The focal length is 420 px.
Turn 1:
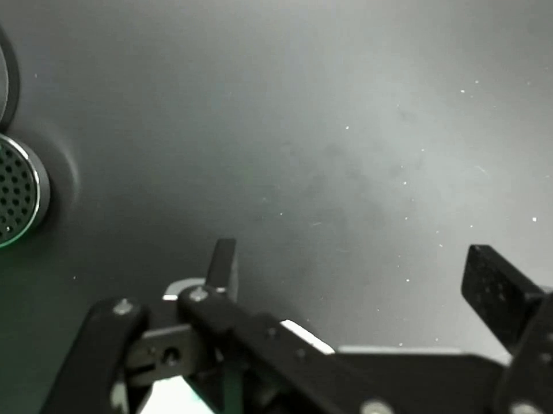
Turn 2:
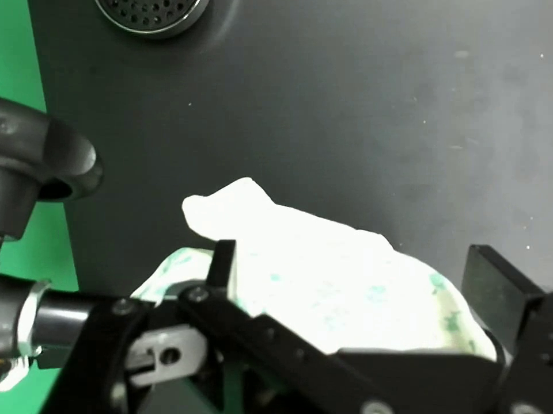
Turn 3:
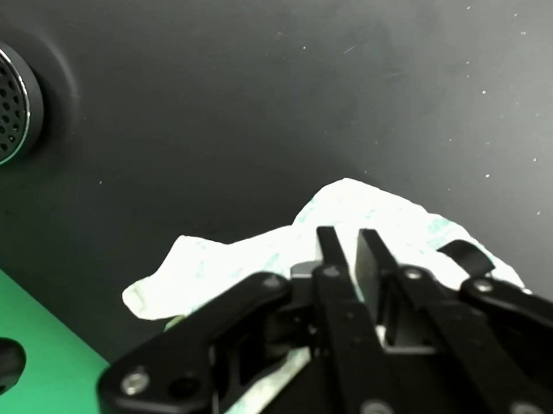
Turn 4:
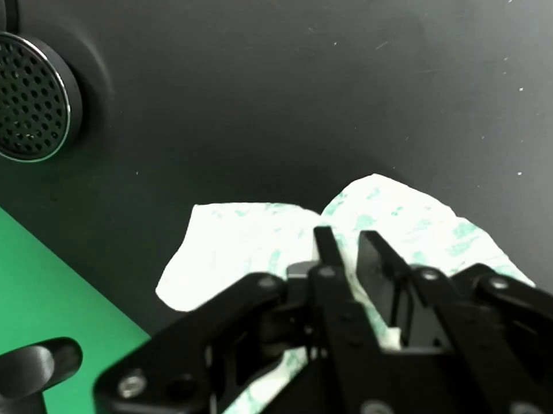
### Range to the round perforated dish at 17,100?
0.305 meters

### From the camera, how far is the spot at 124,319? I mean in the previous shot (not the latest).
0.361 meters

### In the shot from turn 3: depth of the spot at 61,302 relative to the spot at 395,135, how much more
0.071 meters

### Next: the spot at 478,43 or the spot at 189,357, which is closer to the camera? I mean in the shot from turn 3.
The spot at 189,357

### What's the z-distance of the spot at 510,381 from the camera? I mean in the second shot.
0.076 meters

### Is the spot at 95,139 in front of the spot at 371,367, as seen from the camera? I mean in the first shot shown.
No

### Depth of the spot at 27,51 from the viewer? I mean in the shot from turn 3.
0.302 meters

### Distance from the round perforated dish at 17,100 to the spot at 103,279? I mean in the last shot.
0.173 meters

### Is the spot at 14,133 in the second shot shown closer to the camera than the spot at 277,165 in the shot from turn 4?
Yes

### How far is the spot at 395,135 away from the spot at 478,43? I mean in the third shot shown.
0.075 meters

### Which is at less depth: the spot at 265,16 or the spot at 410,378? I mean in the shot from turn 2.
The spot at 410,378

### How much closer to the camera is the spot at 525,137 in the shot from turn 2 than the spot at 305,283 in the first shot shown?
0.051 meters

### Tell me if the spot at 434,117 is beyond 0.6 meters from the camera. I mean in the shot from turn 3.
No

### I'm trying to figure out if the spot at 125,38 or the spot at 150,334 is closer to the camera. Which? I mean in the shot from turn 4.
The spot at 125,38

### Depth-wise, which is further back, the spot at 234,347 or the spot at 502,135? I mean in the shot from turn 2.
The spot at 502,135

